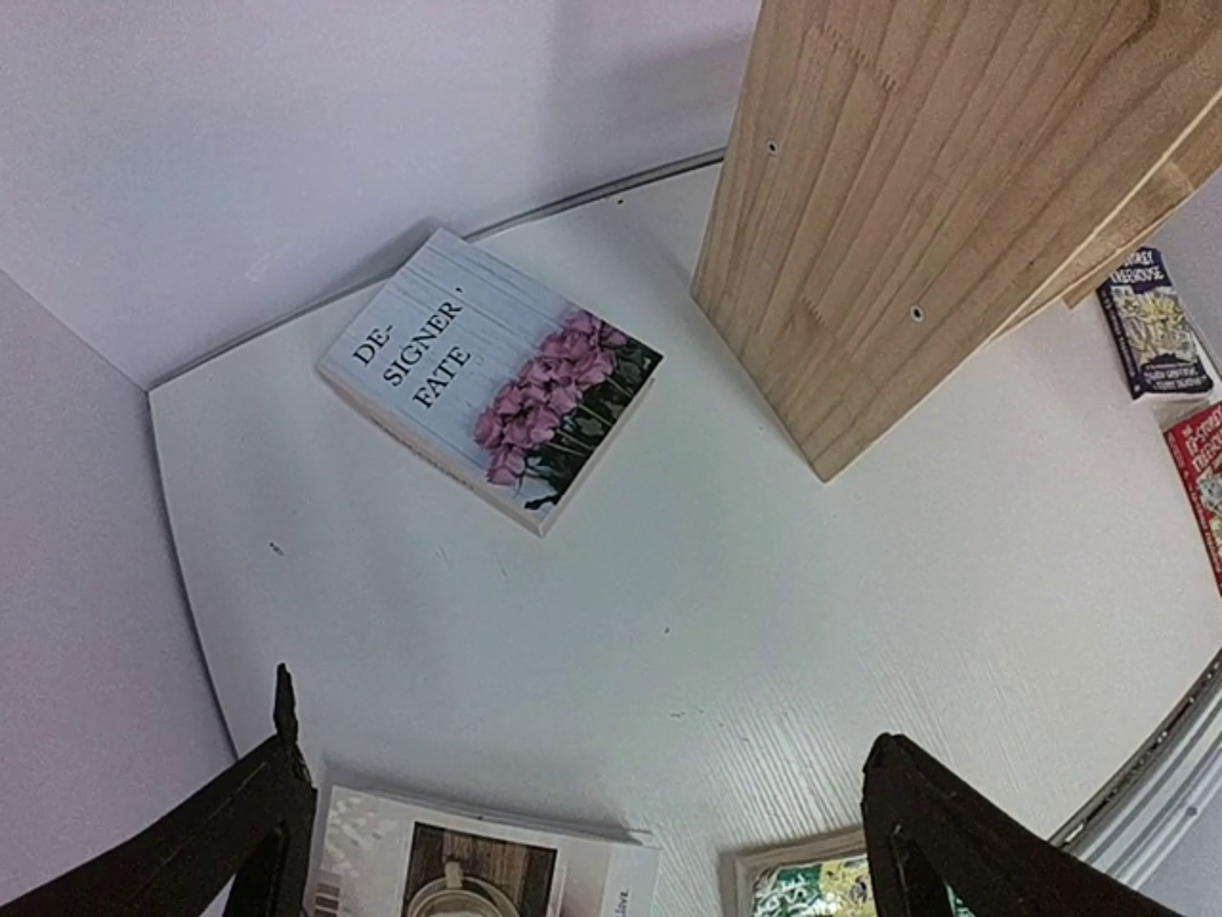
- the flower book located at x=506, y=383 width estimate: 157 mm
